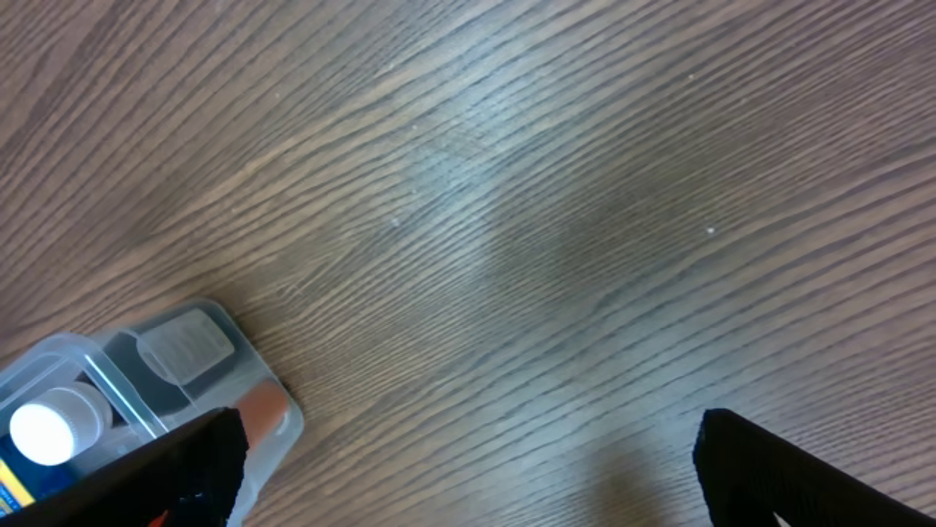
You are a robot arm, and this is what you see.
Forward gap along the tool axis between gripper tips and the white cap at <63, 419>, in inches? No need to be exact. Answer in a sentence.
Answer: Along the gripper's pointing direction, the white cap at <63, 419> lies ahead of the fingertips by 3 in.
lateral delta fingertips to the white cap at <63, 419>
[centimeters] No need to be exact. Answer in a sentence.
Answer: The TCP must translate sideways to align with the white cap at <63, 419>, by 17 cm to the left.
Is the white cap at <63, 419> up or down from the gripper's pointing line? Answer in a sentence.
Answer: In the end effector's frame, the vertical direction toward the white cap at <63, 419> is down.
